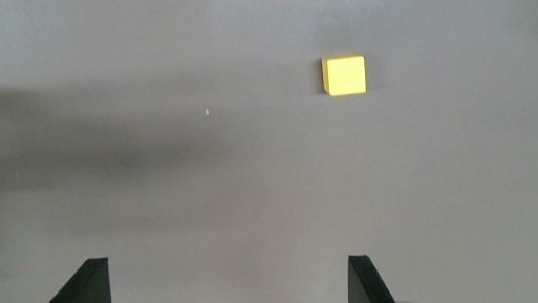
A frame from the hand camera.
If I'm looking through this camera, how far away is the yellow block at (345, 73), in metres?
0.547 m from the camera.
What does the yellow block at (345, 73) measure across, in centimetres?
5.8 cm wide.
